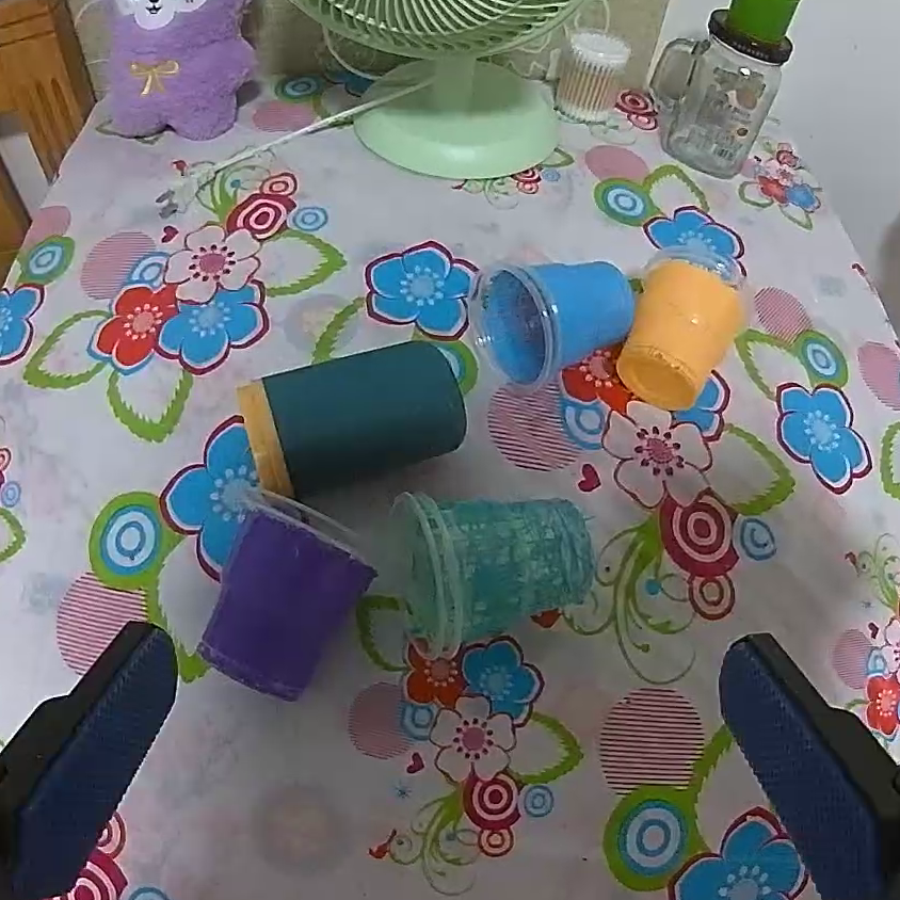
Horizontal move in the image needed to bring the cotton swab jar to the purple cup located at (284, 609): left.
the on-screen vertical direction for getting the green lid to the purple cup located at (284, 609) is down
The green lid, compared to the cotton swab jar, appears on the right side in the image.
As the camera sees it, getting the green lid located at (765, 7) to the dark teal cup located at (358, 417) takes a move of 29.0 cm to the left, 32.3 cm down and 5.9 cm back.
